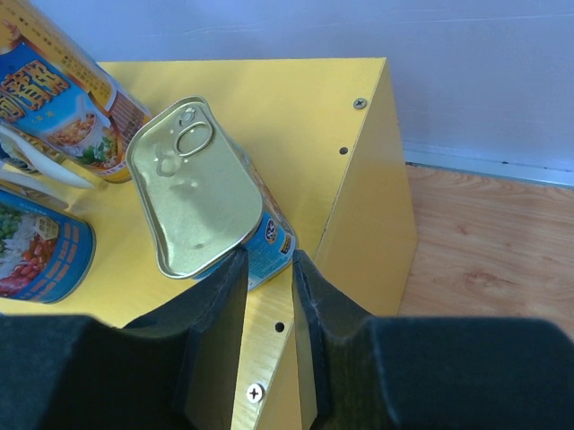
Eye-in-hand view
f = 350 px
- I want the one farther from the camera, the slim can at <63, 98> or the spot at pixel <437, 43>. Answer in a sentence.
- The more distant is the spot at pixel <437, 43>.
- What is the distance between the camera and the spot at pixel <93, 69> (centimeters)? Answer in a sentence.
- Its depth is about 21.1 centimetres.
- The slim can at <63, 98> to the blue can at <36, 251>, how far (centimeters)? Tell me briefly.
- Looks like 9.1 centimetres.
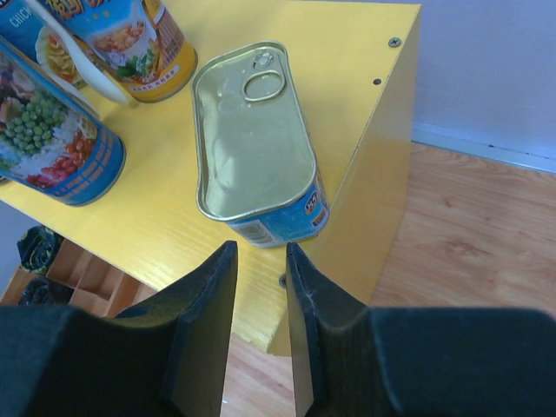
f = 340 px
- I want the one farther from the camera, the tin at <256, 143> or the spot at pixel <289, 385>. Answer in a sentence.
- The more distant is the spot at pixel <289, 385>.
- What is the distance between the camera and the spot at pixel <69, 115> (centimeters)? Answer in a sentence.
- Its depth is about 20.4 centimetres.
- The tin at <256, 143> to the spot at pixel <287, 317>, how far (centimeters)? Tell me briefly.
- Looks like 9.0 centimetres.
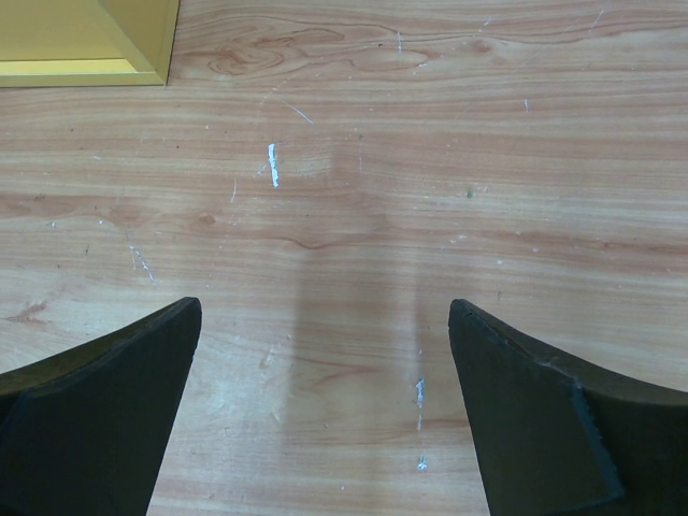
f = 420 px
- What is the distance between the camera and the wooden table at <355, 215> (centimeters)? Answer in a sentence.
- Its depth is about 22.3 centimetres.
- The spot at pixel <196, 137> to the spot at pixel <605, 113>, how far (centimeters)? Tell me briefly.
- Looks like 22.7 centimetres.
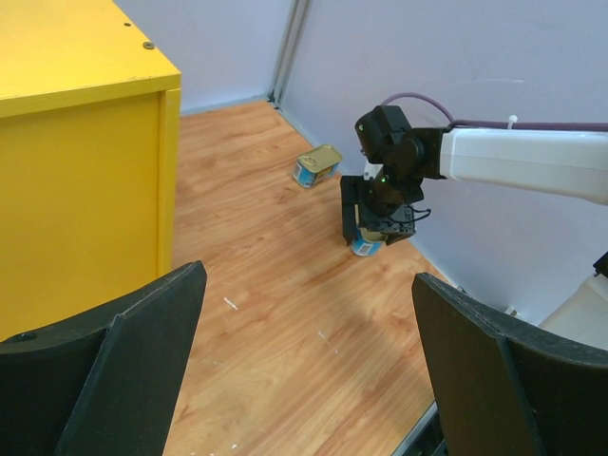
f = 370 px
- What is the distance between the camera and the tin at <370, 245> (centimeters)? Answer in a sentence.
- Its depth is about 65.2 centimetres.
- The tin at <370, 245> to the spot at pixel <374, 267>, how far (centimeters)? Tell me briefly.
- Looks like 4.9 centimetres.
